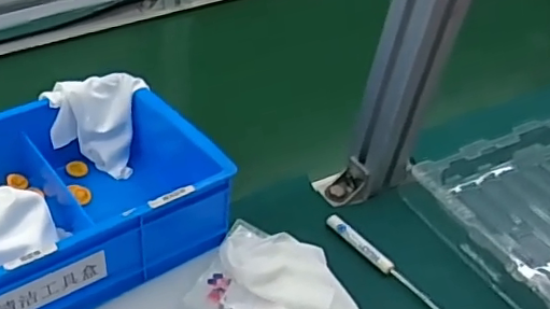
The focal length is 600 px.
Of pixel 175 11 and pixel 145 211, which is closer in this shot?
pixel 145 211

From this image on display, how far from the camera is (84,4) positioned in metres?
0.857

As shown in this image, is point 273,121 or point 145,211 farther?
point 273,121

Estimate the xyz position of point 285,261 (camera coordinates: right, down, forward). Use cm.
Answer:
(0.6, 8.9, 51.2)

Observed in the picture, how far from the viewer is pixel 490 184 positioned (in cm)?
64.1

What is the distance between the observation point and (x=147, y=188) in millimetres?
576

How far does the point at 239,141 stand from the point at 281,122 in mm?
76

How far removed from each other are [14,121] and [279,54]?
0.404 metres

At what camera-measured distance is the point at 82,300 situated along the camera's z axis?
1.485 feet

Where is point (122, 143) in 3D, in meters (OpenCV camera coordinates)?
(-0.156, -0.011, 0.593)

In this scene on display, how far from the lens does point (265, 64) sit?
85.8 cm

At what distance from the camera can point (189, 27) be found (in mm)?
896

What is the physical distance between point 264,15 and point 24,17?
1.109 feet

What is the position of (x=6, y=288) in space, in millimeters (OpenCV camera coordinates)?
(-186, 94, 386)

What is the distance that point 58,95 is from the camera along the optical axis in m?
0.557

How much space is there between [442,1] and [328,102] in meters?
0.323

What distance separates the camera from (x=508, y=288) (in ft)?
1.789

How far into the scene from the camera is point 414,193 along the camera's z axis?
608 millimetres

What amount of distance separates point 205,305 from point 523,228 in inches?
12.26

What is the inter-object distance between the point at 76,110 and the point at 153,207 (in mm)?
174
